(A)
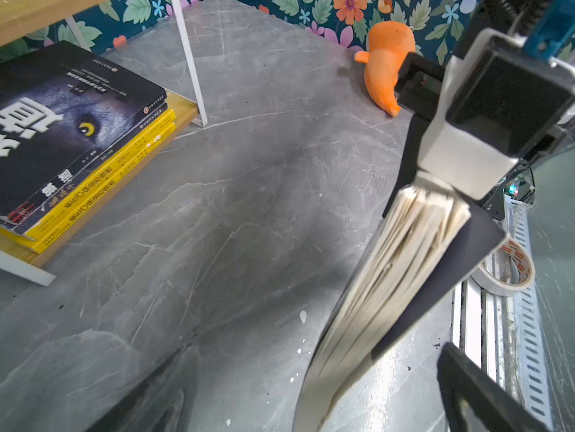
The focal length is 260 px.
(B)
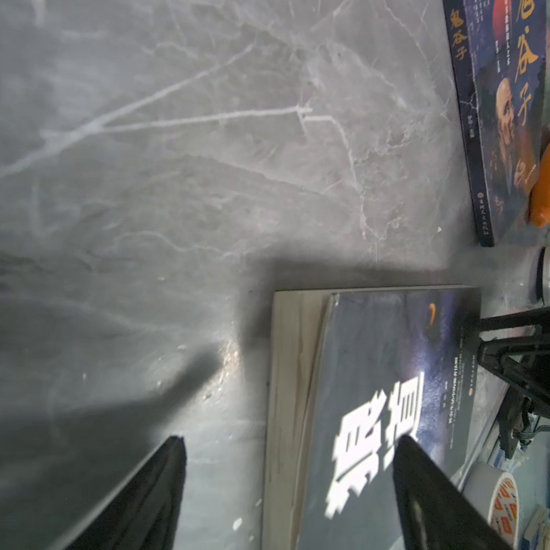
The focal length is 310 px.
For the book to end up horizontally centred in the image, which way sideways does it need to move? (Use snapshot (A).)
right
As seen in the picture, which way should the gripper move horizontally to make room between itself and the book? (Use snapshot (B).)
left
